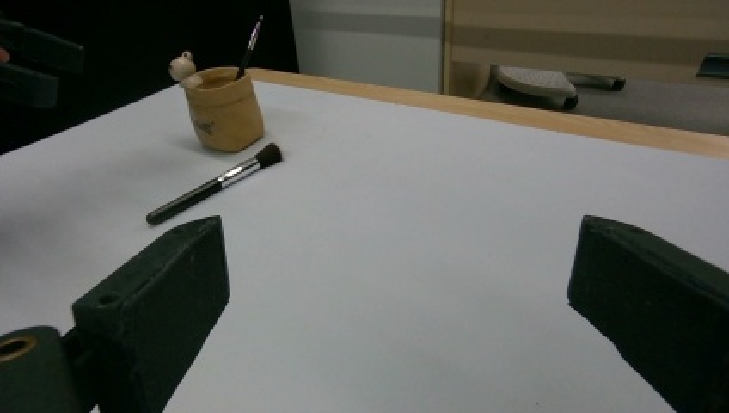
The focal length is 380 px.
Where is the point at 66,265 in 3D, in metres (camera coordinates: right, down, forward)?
(-0.245, 0.050, 0.304)

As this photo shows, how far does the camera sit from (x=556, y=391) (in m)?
0.194

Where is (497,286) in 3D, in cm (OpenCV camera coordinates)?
(9.0, 5.4, 25.0)

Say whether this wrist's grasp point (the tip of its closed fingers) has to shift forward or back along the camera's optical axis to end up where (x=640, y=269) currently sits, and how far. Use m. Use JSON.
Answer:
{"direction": "back", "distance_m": 0.040}

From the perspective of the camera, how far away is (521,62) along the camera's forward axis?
4.497 feet

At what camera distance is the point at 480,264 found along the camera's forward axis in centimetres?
26.7

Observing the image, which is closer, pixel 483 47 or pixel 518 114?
pixel 518 114

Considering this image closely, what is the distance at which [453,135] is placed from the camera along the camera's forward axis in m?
0.419

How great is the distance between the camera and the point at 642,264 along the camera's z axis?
0.072m

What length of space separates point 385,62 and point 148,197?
140.7cm

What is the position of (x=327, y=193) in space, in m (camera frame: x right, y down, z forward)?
(-0.034, -0.011, 0.353)

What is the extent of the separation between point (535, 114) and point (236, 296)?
16.52 inches

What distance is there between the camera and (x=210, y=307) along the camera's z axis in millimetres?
80

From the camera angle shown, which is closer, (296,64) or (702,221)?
(702,221)

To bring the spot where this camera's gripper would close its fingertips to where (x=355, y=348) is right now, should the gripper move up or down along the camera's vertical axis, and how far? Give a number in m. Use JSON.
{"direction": "down", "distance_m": 0.079}

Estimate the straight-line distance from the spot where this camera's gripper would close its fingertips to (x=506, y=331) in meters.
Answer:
0.152

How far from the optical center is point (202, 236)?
0.078 m

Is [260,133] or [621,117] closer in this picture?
[260,133]

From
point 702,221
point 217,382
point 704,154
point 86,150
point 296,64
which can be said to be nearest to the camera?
point 217,382

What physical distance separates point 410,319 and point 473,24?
1418mm

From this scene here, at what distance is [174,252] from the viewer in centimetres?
7.1

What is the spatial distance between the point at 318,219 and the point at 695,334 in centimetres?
27.8

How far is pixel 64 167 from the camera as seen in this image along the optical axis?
0.443 m

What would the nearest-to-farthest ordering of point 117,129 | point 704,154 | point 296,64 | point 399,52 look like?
point 704,154 < point 117,129 < point 399,52 < point 296,64

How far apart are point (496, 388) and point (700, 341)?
15.6 cm

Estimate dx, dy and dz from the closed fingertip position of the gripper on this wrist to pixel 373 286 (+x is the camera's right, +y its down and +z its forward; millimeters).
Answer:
(-2, 50, 148)

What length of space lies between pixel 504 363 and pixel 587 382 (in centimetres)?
4.1
